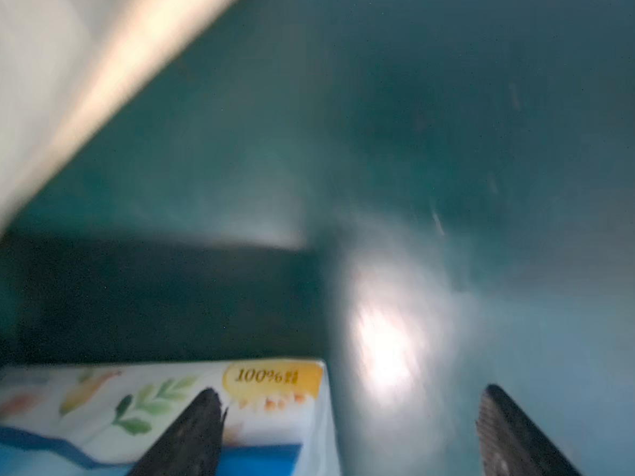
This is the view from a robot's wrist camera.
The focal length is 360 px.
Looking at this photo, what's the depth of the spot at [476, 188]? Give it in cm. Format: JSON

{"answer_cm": 10.3}

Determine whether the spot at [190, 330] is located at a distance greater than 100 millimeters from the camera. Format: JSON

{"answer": true}

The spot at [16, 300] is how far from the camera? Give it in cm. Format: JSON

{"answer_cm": 15.5}

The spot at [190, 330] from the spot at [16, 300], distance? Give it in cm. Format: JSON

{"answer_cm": 7.4}

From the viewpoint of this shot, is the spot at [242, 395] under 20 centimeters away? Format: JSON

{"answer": true}

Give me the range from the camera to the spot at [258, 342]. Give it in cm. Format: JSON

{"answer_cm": 13.8}

